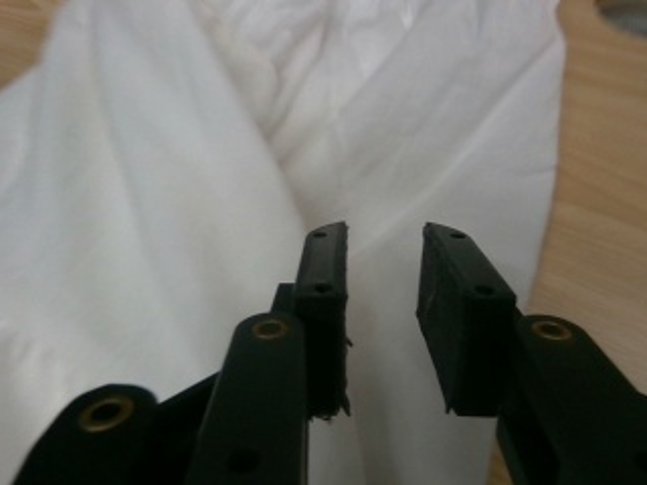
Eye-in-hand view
- distant one of the spot at (356, 85), the spot at (1, 455): The spot at (356, 85)
- the spot at (619, 298) depth (from camera): 13.1 centimetres
- dist the spot at (534, 225) to the spot at (1, 455): 17.9 centimetres
